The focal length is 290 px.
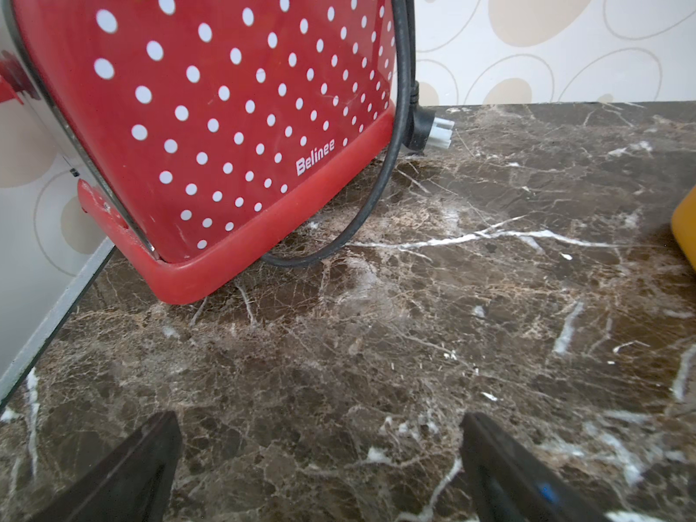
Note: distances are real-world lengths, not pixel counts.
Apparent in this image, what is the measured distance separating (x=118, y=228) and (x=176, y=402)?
0.12 meters

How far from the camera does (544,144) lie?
31.2 centimetres

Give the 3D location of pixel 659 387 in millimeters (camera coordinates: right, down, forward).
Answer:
(163, 63, 173)

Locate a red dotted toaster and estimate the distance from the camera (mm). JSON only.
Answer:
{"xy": [221, 135], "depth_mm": 151}

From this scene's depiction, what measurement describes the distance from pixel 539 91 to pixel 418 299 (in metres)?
0.34

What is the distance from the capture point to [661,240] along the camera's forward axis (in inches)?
9.19

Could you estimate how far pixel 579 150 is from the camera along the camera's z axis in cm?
30.3

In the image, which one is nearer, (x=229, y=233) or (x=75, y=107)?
(x=75, y=107)

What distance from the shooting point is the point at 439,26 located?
348mm

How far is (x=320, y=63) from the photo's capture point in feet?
0.59

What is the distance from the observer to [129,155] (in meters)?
0.12

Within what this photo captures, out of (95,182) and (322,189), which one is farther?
(322,189)

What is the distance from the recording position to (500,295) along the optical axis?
20.6 cm

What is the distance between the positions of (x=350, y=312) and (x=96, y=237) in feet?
0.95

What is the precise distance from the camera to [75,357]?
0.584ft

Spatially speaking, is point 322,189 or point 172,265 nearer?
point 172,265

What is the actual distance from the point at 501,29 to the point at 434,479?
0.42 m

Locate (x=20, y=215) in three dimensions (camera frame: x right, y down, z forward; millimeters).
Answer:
(-274, -36, 216)
